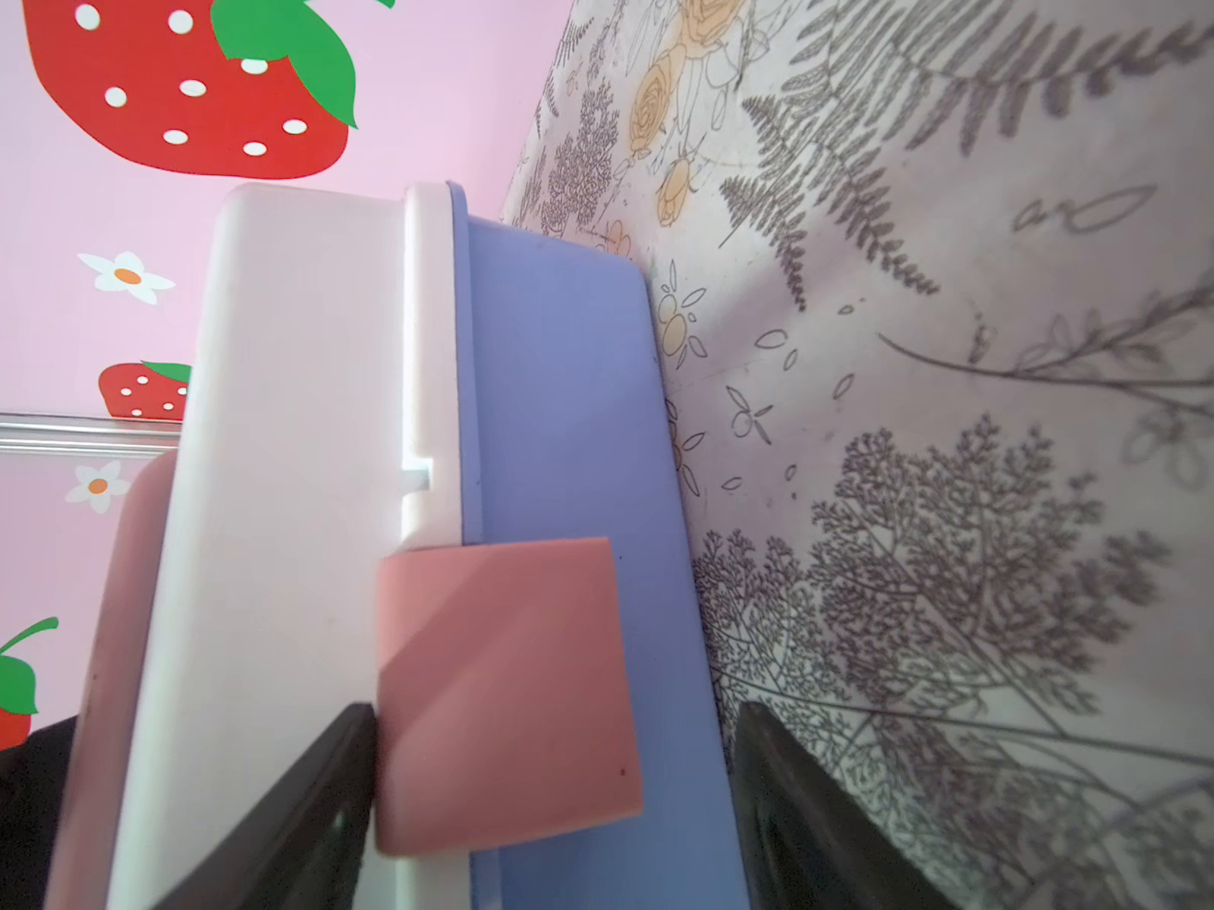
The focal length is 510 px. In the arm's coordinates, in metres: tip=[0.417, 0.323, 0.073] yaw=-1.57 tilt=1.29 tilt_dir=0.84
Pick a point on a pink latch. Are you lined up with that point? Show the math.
Pink latch: at (507, 693)
Going straight down, the gripper lands at: (551, 735)
Offset right in the image ≈ -0.004 m
Offset up in the image ≈ 0.006 m
Image right, in the arm's axes = (cos(yaw), sin(yaw)) = (cos(-1.57), sin(-1.57)) = (0.001, -1.000)
Image up, in the arm's axes = (-sin(yaw), cos(yaw)) = (1.000, 0.001)
Move = offset right × image right + offset up × image up = -0.004 × (0.001, -1.000) + 0.006 × (1.000, 0.001) = (0.006, 0.004) m
Target = tip + move = (0.417, 0.323) + (0.006, 0.004) = (0.423, 0.327) m
Length of the move = √(0.006² + 0.004²) = 0.007 m
Lined up (within 0.02 m)? 0.007 < 0.02, so yes
